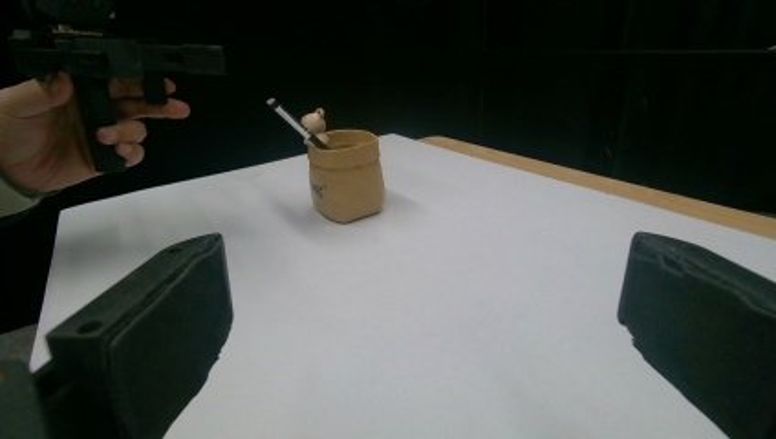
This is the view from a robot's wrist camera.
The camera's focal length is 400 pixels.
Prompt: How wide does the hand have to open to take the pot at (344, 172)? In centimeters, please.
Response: 7.1 cm

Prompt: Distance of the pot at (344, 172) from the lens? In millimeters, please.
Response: 378 mm

